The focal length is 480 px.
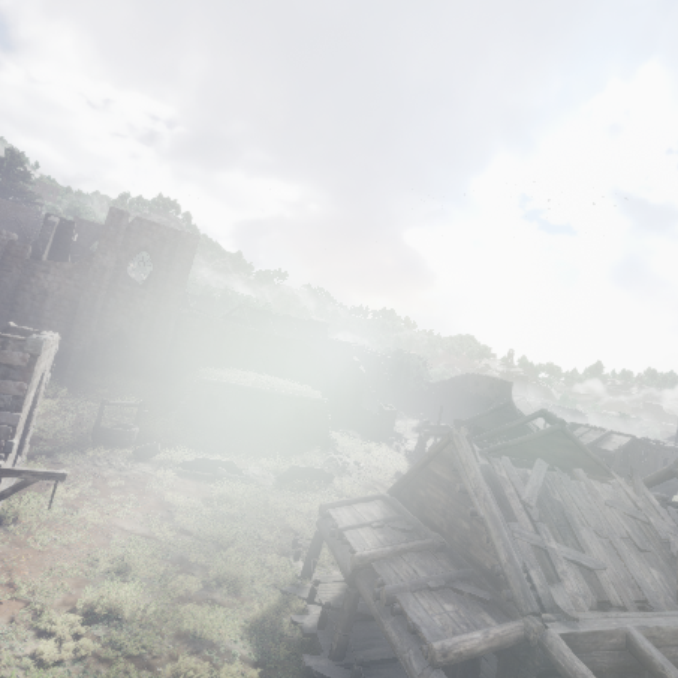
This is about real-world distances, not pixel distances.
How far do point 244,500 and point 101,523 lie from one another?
6118 mm

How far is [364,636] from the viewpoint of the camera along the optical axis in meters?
14.3

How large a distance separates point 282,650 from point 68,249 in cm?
3937

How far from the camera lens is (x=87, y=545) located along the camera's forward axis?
1639cm

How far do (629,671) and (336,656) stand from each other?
7.05 metres

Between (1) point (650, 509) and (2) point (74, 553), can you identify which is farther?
(2) point (74, 553)

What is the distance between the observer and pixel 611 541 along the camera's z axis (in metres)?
12.5

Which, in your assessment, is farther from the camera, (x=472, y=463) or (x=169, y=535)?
(x=169, y=535)

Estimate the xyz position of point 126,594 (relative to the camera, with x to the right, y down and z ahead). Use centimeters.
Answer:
(-545, 672, 1366)

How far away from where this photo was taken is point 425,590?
11.6m

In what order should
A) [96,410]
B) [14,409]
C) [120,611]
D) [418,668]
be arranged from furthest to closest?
1. [96,410]
2. [14,409]
3. [120,611]
4. [418,668]

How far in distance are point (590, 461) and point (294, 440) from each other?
17782 millimetres

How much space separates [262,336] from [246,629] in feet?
87.2

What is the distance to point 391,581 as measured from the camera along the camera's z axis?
12105 millimetres

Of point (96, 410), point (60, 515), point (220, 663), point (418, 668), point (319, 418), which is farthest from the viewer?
point (319, 418)

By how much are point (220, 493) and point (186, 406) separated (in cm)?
811

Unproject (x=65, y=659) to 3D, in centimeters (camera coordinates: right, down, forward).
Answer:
(-577, 688, 1140)

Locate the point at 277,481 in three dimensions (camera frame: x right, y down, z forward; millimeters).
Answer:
(-2934, 7247, 25311)

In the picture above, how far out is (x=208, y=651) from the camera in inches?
506

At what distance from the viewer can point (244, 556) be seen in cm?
1847

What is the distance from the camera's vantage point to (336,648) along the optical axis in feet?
42.6

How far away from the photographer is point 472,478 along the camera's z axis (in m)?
12.9

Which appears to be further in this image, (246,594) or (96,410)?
(96,410)
